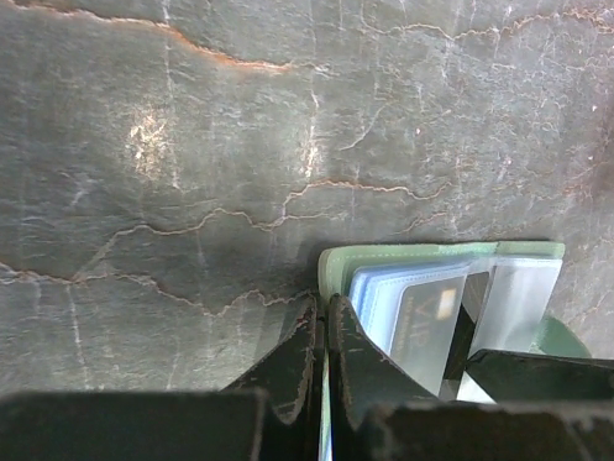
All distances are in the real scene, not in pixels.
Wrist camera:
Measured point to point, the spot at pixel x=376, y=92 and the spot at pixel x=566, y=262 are 17.5 centimetres apart.
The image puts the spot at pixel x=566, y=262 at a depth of 25.6 centimetres.
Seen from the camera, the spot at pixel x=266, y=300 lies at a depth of 14.6 centimetres.
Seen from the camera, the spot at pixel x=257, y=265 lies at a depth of 14.0 centimetres.
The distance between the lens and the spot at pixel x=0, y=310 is 10.6 centimetres.
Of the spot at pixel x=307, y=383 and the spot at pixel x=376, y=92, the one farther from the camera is the spot at pixel x=376, y=92.
